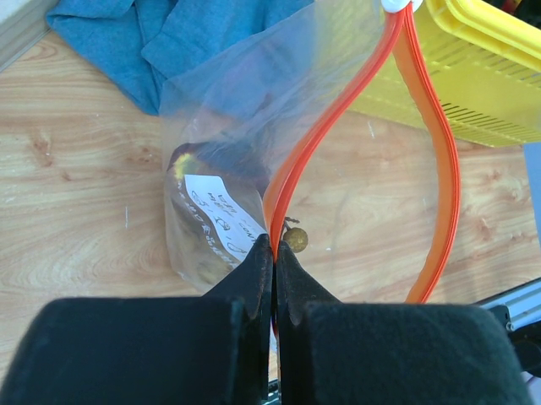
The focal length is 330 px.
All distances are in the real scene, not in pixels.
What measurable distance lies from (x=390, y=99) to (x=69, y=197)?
37.7 cm

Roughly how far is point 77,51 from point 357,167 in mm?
351

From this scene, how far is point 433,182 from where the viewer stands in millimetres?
522

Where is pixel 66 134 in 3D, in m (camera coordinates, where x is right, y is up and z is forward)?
(-0.203, 0.069, 0.317)

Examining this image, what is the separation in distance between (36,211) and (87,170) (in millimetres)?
57

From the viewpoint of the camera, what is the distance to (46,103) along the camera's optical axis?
312mm

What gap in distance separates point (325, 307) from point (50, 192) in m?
0.350

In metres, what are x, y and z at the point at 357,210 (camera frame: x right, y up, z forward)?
(0.112, -0.007, 0.455)

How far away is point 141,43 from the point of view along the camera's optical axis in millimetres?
328

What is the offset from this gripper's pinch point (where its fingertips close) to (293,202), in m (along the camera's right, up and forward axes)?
(0.023, 0.022, 0.265)

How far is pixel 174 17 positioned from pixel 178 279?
26.3 cm

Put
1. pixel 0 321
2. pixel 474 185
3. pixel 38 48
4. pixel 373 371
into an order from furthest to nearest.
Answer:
pixel 474 185, pixel 38 48, pixel 0 321, pixel 373 371

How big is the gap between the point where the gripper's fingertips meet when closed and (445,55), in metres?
0.246

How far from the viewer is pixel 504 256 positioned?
584 millimetres

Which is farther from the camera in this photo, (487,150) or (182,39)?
(487,150)

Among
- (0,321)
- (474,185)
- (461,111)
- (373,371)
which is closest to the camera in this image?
(373,371)

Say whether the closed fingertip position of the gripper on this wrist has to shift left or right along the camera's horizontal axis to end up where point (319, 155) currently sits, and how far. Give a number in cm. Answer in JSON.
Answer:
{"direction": "right", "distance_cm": 5.8}

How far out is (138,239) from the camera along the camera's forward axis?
336 mm

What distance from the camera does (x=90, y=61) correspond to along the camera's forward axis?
0.311 meters

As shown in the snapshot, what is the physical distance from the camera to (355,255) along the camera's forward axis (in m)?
0.448

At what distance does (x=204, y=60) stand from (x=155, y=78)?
0.172 feet

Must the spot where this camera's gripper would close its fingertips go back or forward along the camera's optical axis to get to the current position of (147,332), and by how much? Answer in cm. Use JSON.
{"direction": "back", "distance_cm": 11.7}

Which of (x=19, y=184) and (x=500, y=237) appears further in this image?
(x=500, y=237)

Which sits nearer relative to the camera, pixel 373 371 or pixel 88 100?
pixel 373 371

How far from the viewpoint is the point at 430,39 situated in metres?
0.258

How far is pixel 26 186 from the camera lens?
0.984 ft

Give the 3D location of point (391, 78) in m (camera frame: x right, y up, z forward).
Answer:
(0.124, 0.136, 0.351)
